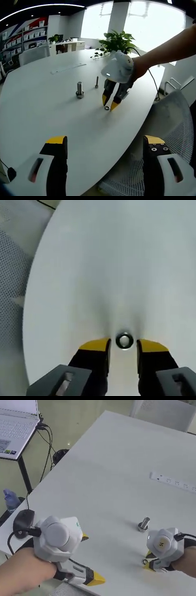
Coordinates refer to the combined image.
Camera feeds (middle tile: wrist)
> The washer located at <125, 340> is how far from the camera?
12.1 centimetres
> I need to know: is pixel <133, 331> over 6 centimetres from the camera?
yes
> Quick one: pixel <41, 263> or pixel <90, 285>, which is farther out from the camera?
pixel <41, 263>
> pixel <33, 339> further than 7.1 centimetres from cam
yes
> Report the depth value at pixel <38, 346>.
14.0 centimetres
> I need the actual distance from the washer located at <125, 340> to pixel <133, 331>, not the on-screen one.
1.3 centimetres
